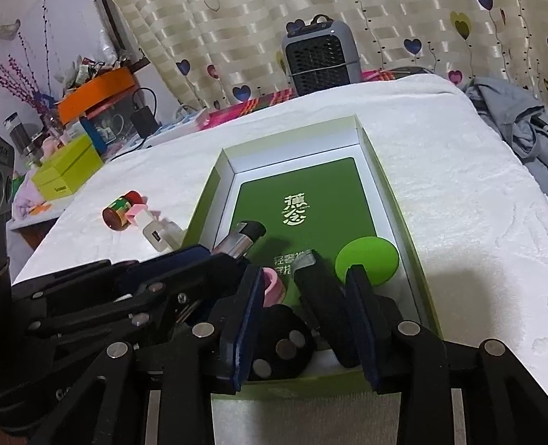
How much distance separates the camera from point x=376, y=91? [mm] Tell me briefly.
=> From where the picture was taken, point x=376, y=91 is about 347 millimetres away.
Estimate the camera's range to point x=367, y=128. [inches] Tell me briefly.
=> Seen from the camera, point x=367, y=128 lies at a depth of 11.8 inches.
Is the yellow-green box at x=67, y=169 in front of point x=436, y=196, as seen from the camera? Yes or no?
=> no
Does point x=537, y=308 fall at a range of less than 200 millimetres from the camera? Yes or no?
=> yes
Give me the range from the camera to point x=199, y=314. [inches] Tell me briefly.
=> The camera sees point x=199, y=314 at a depth of 5.3 inches.
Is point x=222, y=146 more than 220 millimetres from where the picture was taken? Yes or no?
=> yes
